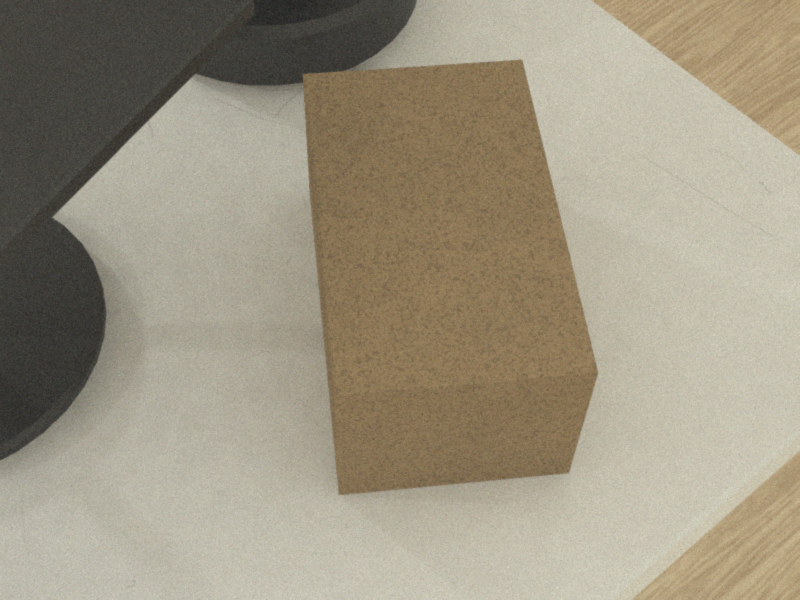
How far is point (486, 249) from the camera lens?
1.342ft

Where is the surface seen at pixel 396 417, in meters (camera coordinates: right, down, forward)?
(-0.001, 0.037, 0.392)

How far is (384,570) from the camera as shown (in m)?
0.418

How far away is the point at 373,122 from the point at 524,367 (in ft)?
0.369

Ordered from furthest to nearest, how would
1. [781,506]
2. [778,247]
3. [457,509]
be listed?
[781,506]
[778,247]
[457,509]

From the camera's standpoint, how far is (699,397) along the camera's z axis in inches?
18.09

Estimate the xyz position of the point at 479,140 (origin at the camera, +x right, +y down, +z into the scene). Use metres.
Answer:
(0.028, -0.056, 0.437)

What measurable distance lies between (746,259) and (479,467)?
151mm

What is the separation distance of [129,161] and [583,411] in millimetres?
229

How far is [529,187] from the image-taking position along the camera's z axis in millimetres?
425

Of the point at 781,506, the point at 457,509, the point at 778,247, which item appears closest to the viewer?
the point at 457,509

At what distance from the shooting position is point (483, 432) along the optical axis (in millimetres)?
407

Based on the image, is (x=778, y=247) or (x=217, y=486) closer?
(x=217, y=486)

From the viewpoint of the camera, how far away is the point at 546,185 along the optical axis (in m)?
0.426

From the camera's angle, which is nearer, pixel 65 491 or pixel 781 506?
pixel 65 491

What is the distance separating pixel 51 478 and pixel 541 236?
19.0 cm

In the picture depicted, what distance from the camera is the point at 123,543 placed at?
0.421 m

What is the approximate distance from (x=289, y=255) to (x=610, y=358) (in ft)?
0.433

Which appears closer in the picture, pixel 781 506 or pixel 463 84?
pixel 463 84

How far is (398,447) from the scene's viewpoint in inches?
16.09

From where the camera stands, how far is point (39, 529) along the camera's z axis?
42.4cm

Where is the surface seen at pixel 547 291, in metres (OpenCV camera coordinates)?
(0.048, -0.003, 0.400)

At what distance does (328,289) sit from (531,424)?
0.262 feet
